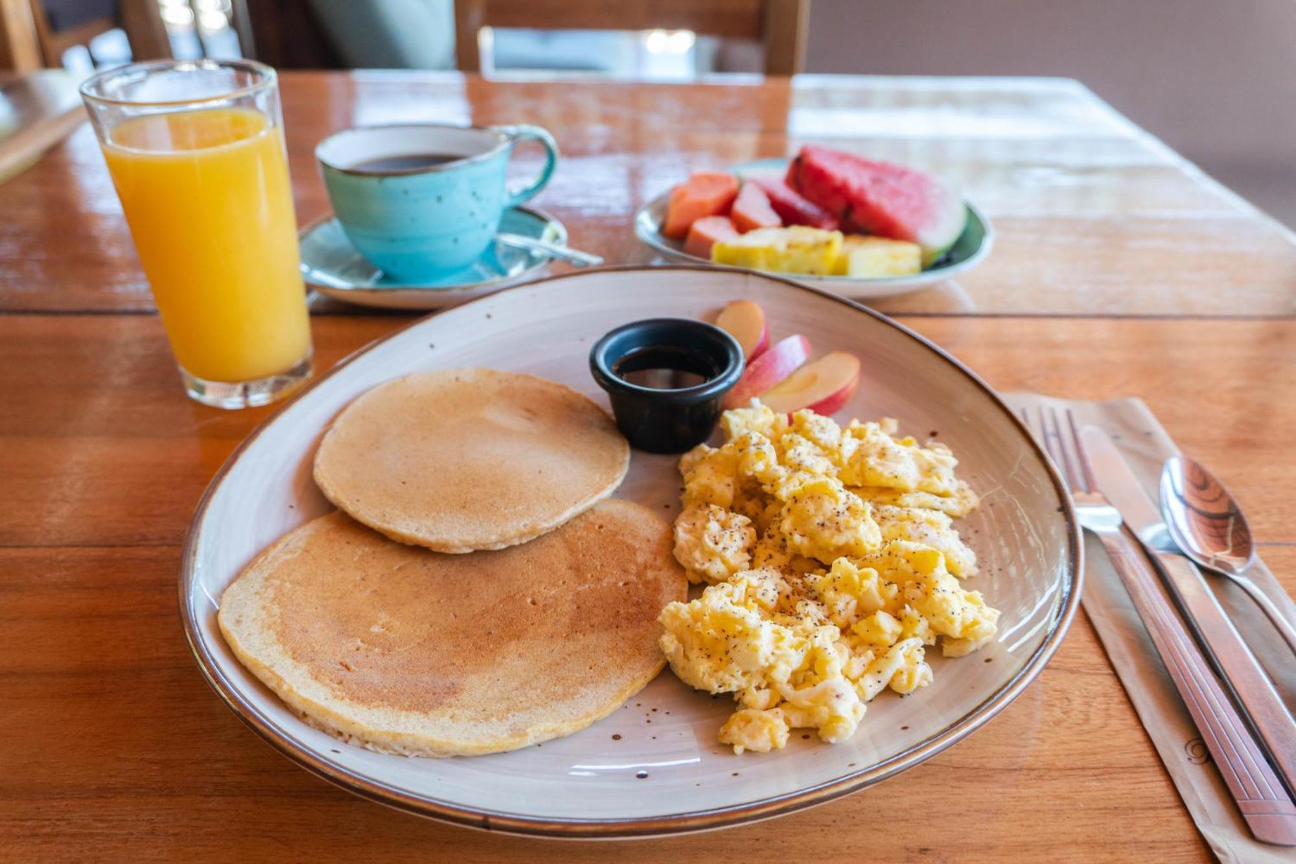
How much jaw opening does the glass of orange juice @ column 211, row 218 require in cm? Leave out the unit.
6.6
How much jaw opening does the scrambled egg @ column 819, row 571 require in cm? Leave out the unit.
11.4
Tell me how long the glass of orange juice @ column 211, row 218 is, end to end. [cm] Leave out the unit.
14.4
